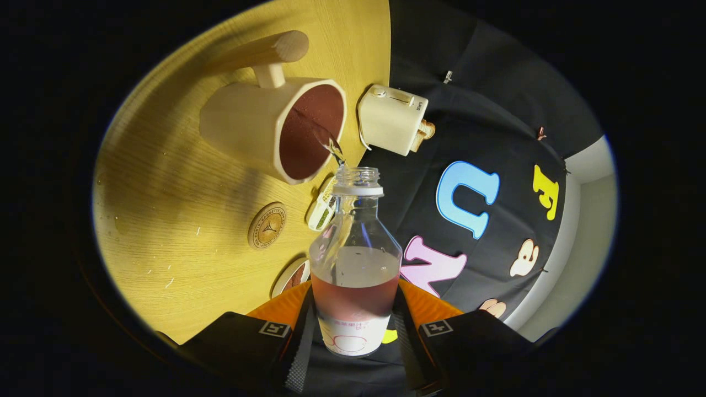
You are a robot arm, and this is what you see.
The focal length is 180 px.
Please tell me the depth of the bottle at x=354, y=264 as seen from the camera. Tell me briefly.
Maybe 94 millimetres.
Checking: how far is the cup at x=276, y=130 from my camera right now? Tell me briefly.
Estimated at 56 millimetres.
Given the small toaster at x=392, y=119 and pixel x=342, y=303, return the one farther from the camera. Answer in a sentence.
It's the small toaster at x=392, y=119.
